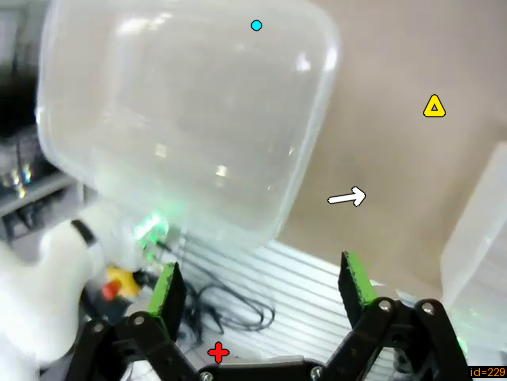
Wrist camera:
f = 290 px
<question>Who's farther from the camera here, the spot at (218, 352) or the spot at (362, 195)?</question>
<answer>the spot at (218, 352)</answer>
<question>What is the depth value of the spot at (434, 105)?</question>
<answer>23.8cm</answer>
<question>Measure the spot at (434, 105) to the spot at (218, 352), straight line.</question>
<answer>75.4cm</answer>
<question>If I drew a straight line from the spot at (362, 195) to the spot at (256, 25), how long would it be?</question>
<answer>21.5cm</answer>
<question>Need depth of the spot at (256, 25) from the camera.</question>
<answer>26.8cm</answer>
